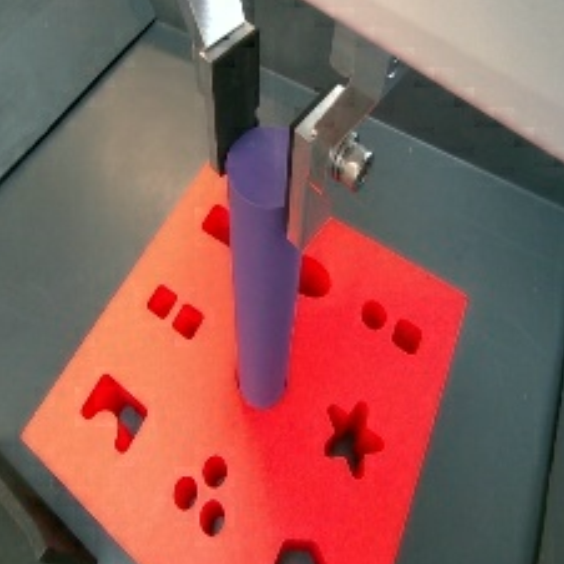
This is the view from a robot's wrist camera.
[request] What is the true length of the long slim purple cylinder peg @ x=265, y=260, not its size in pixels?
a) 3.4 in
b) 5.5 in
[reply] b) 5.5 in
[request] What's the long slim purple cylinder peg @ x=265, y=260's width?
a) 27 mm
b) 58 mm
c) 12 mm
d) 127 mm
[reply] a) 27 mm
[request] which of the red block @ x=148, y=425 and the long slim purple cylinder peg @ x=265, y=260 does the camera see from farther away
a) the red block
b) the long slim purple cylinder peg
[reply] a) the red block
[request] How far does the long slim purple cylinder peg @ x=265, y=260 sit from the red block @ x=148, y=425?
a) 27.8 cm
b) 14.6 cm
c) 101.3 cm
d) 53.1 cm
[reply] b) 14.6 cm
